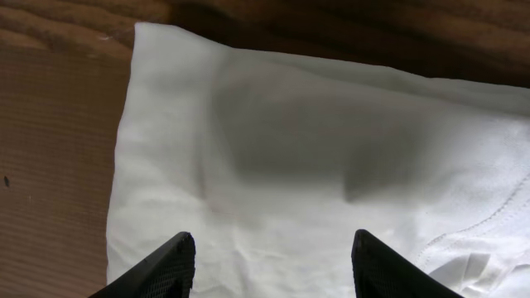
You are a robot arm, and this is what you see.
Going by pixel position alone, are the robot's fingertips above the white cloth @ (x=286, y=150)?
no
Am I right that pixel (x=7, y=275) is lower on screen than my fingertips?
yes
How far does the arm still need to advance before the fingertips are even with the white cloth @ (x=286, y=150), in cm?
5.2
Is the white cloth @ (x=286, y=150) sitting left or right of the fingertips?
right
